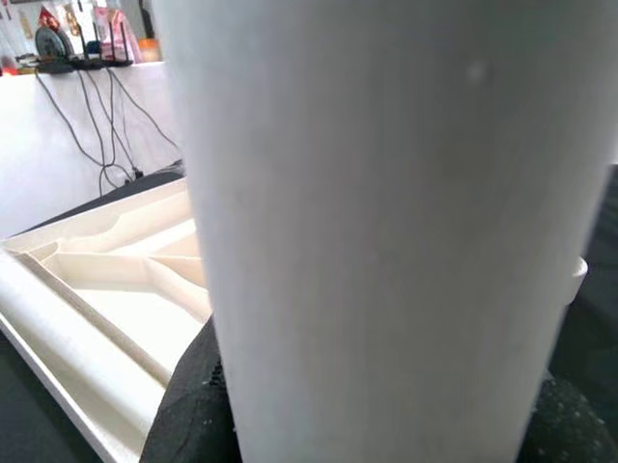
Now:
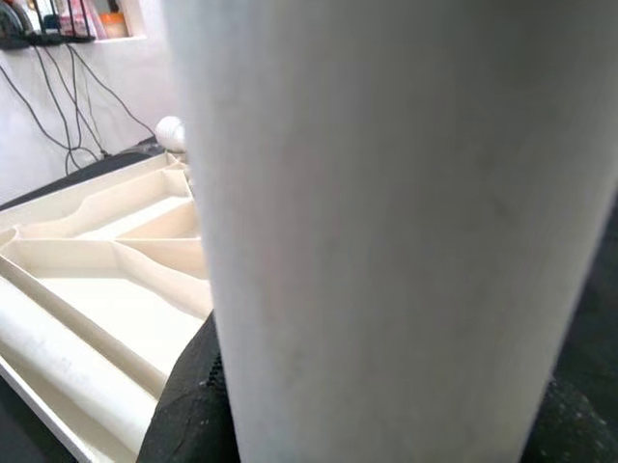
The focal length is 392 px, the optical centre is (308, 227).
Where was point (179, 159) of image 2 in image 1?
hidden
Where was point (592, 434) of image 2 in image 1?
on the gripper
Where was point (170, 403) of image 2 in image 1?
on the gripper
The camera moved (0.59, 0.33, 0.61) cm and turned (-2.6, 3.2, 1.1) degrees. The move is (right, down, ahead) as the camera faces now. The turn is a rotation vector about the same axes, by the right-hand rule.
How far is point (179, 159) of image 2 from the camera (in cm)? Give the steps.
In image 1: hidden, so can't triangulate
Depth by eye ≈ 49.4 cm
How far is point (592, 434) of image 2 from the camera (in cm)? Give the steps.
In image 1: it moves with the camera, so can't triangulate
Depth by eye ≈ 6.2 cm
